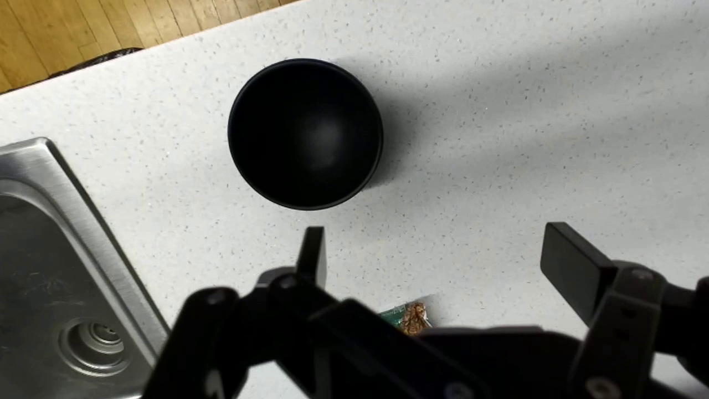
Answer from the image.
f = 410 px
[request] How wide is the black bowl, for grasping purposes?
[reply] 4.7 in.
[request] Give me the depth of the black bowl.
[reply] 14.8 in.
